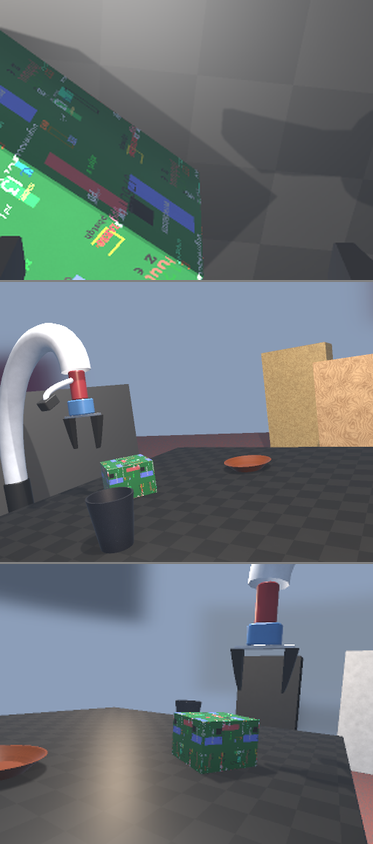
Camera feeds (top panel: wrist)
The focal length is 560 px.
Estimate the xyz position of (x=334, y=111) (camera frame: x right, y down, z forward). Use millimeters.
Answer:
(74, -14, 282)

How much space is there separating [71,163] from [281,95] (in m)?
0.12

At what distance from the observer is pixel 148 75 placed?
27.4 cm

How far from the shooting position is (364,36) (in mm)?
267

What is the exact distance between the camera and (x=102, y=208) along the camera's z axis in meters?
0.20

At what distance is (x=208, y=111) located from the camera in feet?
0.93

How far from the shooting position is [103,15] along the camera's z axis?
10.35 inches

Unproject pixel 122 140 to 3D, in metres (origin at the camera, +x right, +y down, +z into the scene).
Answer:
(-0.029, 0.000, 0.262)

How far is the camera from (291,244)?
31.5 cm

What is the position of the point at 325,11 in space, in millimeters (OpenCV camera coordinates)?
(63, -58, 262)

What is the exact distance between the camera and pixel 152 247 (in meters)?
0.21

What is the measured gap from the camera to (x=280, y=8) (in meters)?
0.26

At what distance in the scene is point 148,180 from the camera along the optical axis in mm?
247
